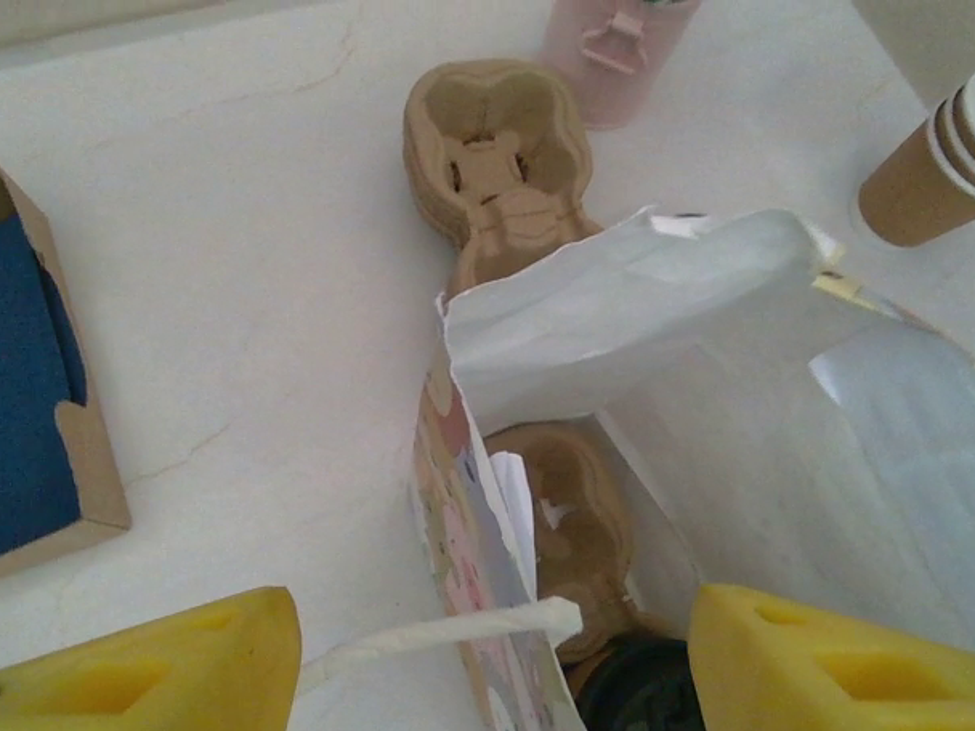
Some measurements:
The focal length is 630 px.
Which side would I find the black lid seen at <637, 704> on relative to my fingers, left or right?
Right
Which side would I find the cardboard box seen at <18, 528> on relative to my fingers, left or right?
Left
fingertips to the cardboard box seen at <18, 528>, forward component along the approach axis only?
Around 19.4 centimetres
For pointing straight at the black lid seen at <637, 704>, is the needed shift up or down in the camera frame?
Down
After going 6 centimetres forward, am I still short of the black lid seen at <637, 704>? Yes or no?
Yes
